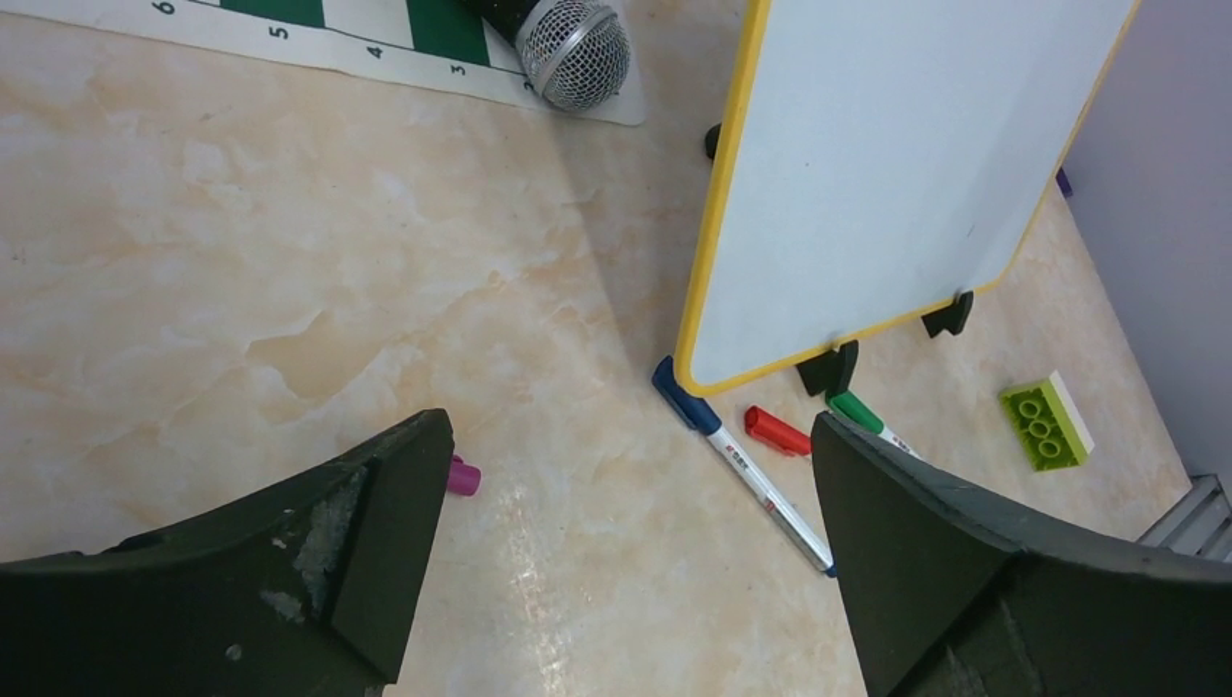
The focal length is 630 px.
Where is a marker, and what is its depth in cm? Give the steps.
Pixel: (699, 417)
Opposite edges: (658, 366), (832, 577)
Size in pixels = sqrt((832 - 658)**2 + (577 - 366)**2) = 273 px
Real size ~ 13.9 cm
Distance from the camera = focal length * real size / size in pixels = 630 * 13.9 / 273 = 32.1 cm
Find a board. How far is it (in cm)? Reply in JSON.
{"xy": [408, 42], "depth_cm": 28.1}
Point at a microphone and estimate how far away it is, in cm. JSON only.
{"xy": [567, 37], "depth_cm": 27.6}
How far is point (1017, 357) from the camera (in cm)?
51.2
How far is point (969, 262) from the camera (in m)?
0.411
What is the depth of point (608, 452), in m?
0.274
